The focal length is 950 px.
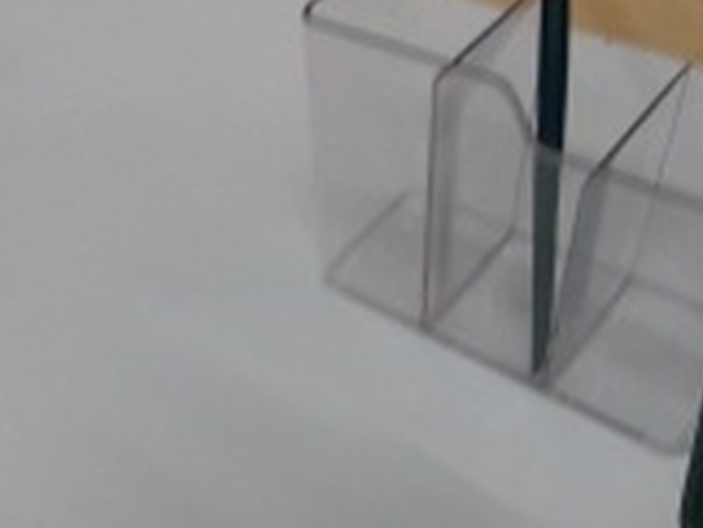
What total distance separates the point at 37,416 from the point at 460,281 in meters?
0.136

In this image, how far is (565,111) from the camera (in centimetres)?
27.5

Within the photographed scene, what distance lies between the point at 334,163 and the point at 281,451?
0.285ft

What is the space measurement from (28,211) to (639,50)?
22.1 centimetres

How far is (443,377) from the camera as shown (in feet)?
0.977

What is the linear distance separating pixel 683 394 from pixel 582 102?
87mm

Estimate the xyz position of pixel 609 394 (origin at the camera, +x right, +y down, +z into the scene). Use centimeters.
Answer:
(7.0, 3.7, 27.7)

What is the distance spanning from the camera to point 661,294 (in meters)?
0.244

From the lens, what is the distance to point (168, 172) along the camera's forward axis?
37.3cm

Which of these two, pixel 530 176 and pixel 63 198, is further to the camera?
pixel 63 198

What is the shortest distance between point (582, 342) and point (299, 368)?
0.085 meters

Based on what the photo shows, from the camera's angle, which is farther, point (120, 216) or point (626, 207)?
point (120, 216)

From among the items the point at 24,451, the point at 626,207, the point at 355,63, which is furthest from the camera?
the point at 24,451

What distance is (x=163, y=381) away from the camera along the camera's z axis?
297 millimetres

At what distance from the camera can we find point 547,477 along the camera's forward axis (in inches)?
10.71

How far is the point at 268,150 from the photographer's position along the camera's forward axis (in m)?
0.380

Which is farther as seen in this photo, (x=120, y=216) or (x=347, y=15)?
(x=120, y=216)

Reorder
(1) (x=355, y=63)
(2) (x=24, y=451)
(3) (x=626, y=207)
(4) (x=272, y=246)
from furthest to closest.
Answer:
(4) (x=272, y=246), (2) (x=24, y=451), (1) (x=355, y=63), (3) (x=626, y=207)

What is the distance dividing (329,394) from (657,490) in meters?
0.094

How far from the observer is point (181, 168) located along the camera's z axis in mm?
374

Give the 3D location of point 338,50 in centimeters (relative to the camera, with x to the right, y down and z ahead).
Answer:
(-0.4, -5.6, 25.7)

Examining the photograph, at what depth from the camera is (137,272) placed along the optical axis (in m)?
0.333

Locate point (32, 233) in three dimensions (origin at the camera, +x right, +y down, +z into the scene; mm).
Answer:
(-121, -12, 348)
